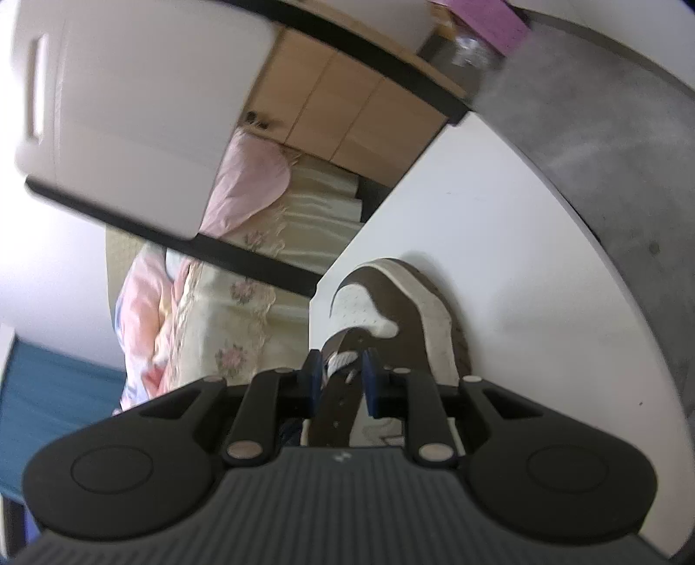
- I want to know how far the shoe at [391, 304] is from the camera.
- About 0.223 metres.
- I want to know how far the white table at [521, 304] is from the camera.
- About 0.177 metres.
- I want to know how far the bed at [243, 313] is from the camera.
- About 0.601 metres.
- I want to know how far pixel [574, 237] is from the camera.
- About 0.150 metres.
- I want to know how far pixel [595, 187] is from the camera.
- About 0.459 metres.
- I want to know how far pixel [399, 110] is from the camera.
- About 0.796 metres.
